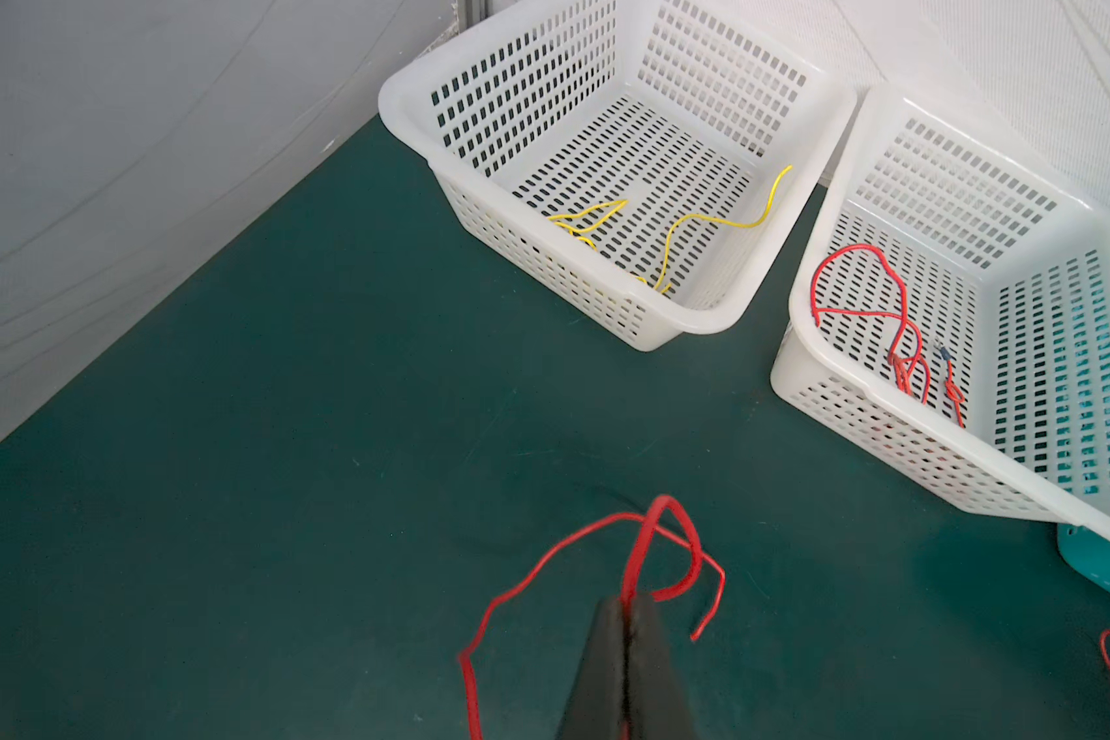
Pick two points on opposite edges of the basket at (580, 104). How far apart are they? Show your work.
Physical size ≈ 25.7 cm
Edge pixels: (465, 32), (781, 243)
Size in pixels = √((781 − 465)² + (243 − 32)²) = 380 px
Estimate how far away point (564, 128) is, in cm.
43.0
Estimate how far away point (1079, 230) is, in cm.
42.0
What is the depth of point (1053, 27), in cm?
35.6
